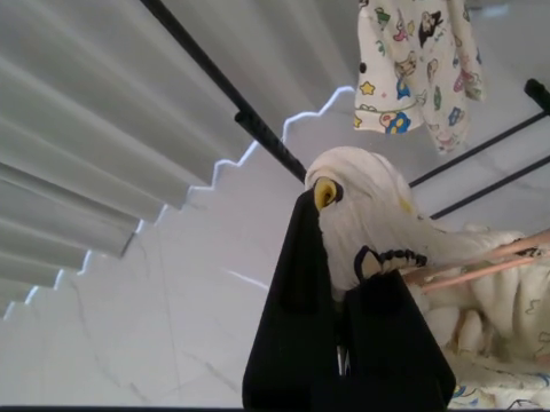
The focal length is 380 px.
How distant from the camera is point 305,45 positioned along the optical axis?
1311mm

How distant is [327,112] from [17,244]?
4.701 feet

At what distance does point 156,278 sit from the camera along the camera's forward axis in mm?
1630

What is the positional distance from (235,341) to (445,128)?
39.49 inches

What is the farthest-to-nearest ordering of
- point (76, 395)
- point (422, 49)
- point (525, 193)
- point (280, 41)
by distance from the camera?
point (76, 395) > point (280, 41) > point (525, 193) > point (422, 49)

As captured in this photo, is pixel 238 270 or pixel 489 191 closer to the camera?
pixel 489 191

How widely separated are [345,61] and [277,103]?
0.308 meters

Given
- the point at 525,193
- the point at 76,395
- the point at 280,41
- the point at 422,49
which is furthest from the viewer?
the point at 76,395

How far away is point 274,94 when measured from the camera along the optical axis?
1460 millimetres

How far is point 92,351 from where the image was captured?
165.3 cm

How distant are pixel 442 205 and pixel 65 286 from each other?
1.782 meters

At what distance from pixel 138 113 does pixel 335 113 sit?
2.456ft

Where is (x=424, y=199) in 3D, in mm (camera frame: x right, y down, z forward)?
(494, -21, 1196)

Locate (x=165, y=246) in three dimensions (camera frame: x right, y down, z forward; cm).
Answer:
(-48.0, 18.1, 167.1)

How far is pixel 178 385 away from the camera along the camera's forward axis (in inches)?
54.69

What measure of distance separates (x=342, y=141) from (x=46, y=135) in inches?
40.48

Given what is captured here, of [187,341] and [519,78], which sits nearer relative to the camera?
[519,78]

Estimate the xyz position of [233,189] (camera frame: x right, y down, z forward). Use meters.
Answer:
(-0.175, -0.071, 1.607)

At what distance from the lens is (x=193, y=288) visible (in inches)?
59.71

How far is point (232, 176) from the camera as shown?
163.4 cm

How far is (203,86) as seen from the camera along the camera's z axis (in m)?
1.337

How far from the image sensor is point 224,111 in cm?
145.1
